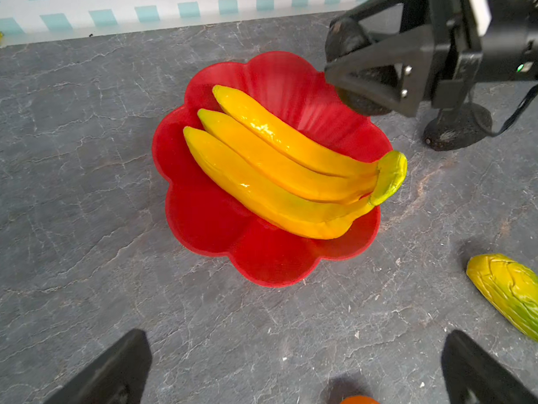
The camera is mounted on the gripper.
**Question:** hey, is the red petalled fruit bowl at x=214, y=227 to the right of the gripper right now?
A) Yes
B) No
**Answer:** B

**Question:** right or left: where does the yellow-green fruit at x=514, y=289 have to go to get to the red petalled fruit bowl at x=214, y=227?
A) right
B) left
**Answer:** B

**Question:** Does pushing the gripper 40 centimetres ahead make its fingertips overshoot the yellow-green fruit at x=514, y=289?
A) Yes
B) No
**Answer:** A

